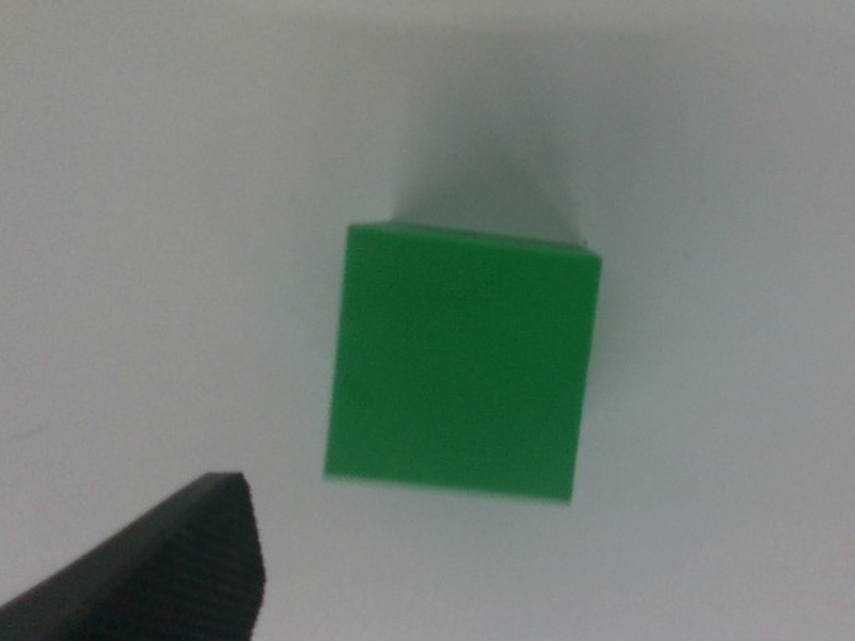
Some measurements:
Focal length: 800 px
Q: In this wrist-cam shot, is the green cube at [462, 362] on the left or the right side of the fingers?
A: Left
Q: State the up/down offset of the green cube at [462, 362] from the gripper's pointing line in the gripper's frame.
A: Up: 6 mm
